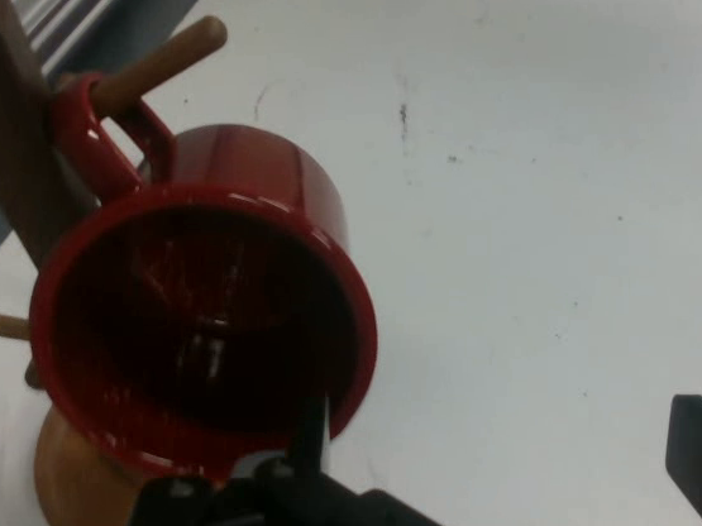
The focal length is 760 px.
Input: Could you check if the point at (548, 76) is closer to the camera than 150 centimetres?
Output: yes
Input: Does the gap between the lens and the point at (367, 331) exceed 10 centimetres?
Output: yes
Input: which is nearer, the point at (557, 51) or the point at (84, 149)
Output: the point at (84, 149)
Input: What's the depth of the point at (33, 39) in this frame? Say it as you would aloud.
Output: sixty-five centimetres
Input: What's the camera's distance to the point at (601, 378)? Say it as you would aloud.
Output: forty-nine centimetres
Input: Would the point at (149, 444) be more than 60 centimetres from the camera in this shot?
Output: no
